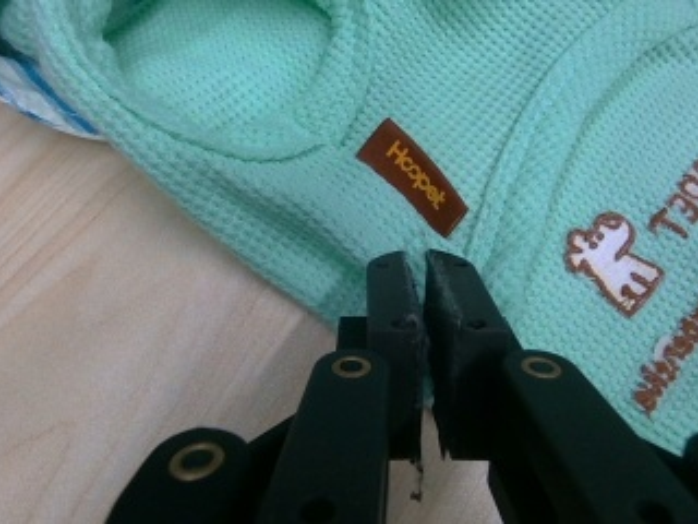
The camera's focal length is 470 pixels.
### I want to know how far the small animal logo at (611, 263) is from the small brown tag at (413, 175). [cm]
4.7 centimetres.

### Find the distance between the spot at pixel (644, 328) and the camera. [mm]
96 millimetres.

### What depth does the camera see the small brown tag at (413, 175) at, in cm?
10.3 centimetres.

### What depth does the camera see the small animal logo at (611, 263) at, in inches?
3.9 inches.

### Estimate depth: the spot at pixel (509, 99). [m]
0.112 metres.

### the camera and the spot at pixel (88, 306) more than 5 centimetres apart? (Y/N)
Y.

